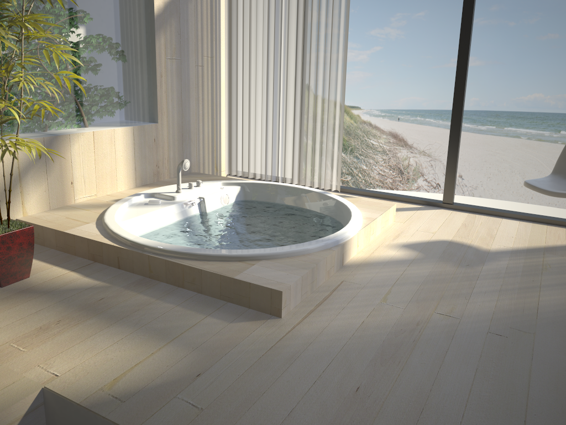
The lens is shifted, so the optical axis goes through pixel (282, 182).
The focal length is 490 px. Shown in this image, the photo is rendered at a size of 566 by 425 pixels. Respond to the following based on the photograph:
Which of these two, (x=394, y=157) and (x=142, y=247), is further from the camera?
(x=394, y=157)

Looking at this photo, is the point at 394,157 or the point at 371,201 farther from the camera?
the point at 394,157

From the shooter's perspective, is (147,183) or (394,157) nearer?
(147,183)

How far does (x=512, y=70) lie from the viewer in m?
12.5

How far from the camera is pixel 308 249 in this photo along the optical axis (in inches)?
97.6

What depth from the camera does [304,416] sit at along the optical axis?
150 centimetres

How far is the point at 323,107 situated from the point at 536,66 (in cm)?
1047

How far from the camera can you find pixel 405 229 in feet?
10.8

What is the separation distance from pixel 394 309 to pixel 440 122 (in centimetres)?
1205

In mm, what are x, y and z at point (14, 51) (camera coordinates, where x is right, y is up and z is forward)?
(-1272, 624, 2318)

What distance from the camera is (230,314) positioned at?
211cm

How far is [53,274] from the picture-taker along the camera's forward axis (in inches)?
96.7

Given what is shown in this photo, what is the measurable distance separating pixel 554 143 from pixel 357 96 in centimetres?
515

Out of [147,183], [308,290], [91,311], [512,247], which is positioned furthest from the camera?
[147,183]

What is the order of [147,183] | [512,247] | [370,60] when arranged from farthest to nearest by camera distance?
[370,60], [147,183], [512,247]

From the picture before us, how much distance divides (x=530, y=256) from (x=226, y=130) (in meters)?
2.78

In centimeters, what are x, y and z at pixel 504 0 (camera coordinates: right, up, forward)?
(557, 458, 1230)

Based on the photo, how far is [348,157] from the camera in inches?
547

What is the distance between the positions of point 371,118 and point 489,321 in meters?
11.9

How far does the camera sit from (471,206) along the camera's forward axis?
3.77 metres

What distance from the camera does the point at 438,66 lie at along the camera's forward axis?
13107mm

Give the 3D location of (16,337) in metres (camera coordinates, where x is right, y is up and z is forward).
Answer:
(-1.03, -0.60, 1.89)

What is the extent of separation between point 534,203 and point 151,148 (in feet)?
39.1
